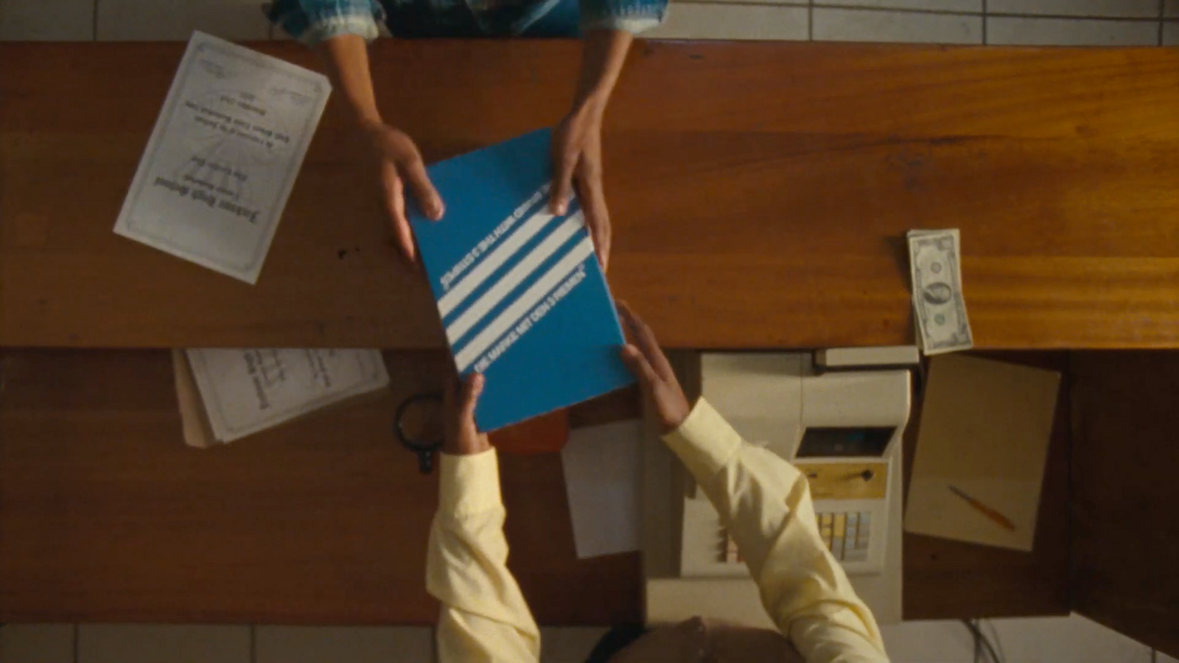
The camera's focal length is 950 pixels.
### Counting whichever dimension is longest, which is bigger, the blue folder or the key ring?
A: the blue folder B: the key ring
A

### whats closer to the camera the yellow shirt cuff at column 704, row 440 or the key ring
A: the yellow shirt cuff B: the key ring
A

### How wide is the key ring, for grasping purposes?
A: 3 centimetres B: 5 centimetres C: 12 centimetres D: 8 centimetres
D

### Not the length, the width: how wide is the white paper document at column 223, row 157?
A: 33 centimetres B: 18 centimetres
B

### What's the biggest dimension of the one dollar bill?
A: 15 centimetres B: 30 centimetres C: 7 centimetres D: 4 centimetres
A

